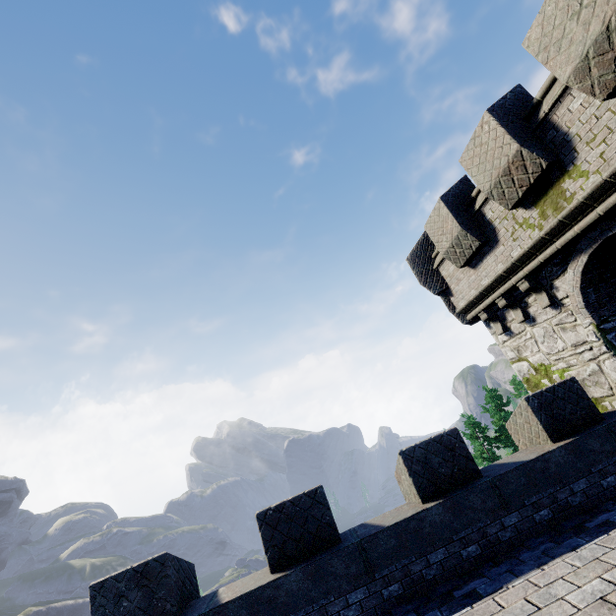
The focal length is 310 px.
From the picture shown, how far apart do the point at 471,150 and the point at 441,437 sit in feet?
21.4

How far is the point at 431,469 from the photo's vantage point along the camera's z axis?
6195 millimetres

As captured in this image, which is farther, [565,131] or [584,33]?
[565,131]

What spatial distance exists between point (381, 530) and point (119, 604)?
462 cm

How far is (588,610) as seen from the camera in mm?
2261

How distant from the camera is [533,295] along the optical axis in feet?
27.3

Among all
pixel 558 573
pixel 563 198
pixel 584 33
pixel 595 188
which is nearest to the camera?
pixel 558 573

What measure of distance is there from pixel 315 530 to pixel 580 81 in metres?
8.83

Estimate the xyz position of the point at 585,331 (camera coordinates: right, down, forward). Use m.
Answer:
(6.28, 0.52, 7.17)

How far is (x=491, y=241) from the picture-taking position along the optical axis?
8457 millimetres

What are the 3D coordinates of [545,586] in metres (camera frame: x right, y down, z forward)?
(1.99, 2.33, 2.66)

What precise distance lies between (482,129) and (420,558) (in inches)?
338

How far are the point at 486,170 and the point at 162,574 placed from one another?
10.4 m

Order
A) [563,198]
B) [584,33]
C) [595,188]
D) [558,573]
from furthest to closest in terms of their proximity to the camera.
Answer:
[563,198], [595,188], [584,33], [558,573]

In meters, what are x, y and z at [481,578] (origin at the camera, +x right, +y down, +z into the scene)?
(2.76, 4.28, 5.02)

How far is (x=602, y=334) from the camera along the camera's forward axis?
689 cm

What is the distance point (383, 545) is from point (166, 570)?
3.81 metres

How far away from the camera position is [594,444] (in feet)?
20.2

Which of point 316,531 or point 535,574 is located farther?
point 316,531

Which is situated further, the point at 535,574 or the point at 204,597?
the point at 204,597

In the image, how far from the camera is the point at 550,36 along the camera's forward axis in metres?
5.21

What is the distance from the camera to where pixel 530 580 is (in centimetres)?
281

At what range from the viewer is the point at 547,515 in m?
5.67
